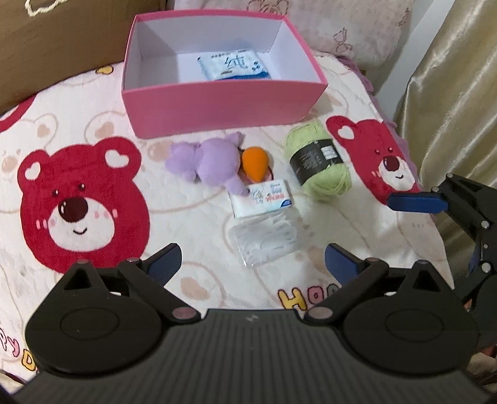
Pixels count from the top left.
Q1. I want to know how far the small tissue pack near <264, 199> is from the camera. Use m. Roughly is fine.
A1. Maybe 0.31 m.

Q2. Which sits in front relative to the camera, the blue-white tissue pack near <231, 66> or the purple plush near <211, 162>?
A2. The purple plush is the nearer one.

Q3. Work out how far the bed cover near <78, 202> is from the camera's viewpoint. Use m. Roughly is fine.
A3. About 0.26 m.

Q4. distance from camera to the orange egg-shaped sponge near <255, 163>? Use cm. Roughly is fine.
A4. The orange egg-shaped sponge near <255, 163> sits about 32 cm away.

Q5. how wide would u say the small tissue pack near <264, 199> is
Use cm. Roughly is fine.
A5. The small tissue pack near <264, 199>: about 4 cm.

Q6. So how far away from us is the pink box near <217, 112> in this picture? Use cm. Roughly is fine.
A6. Depth: 30 cm.

